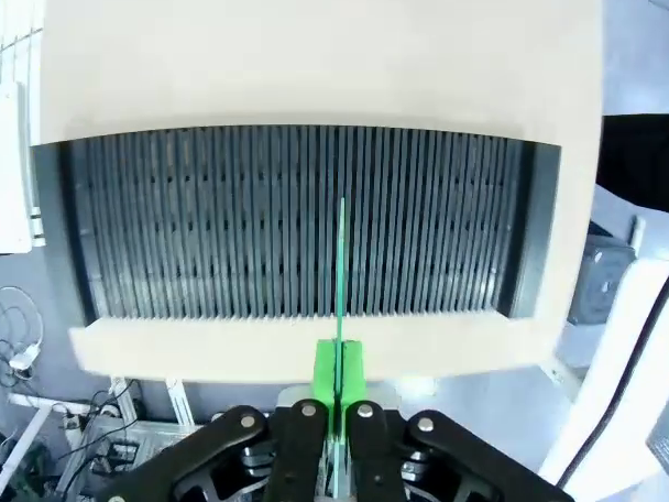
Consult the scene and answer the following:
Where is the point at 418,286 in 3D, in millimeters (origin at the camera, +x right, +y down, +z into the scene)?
(81, 34, 374)

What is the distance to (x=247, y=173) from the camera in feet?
1.055

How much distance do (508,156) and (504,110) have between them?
50 millimetres

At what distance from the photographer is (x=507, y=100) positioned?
0.345 meters

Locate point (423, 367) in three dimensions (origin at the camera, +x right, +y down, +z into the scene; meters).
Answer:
(0.102, 0.133, 0.431)

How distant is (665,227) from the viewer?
4.704 ft

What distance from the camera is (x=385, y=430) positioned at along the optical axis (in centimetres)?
9.5

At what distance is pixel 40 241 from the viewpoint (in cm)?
46.4

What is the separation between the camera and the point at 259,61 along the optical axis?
0.311 metres

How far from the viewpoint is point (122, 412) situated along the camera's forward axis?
1.295m

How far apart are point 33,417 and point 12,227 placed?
1455 mm

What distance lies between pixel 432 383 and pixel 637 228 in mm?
1164

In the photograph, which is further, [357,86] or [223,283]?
[223,283]

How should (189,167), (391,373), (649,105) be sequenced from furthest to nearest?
(649,105) → (391,373) → (189,167)

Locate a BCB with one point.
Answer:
(341, 269)

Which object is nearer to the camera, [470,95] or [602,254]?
[470,95]

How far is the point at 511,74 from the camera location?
1.103ft

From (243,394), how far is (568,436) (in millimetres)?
1207
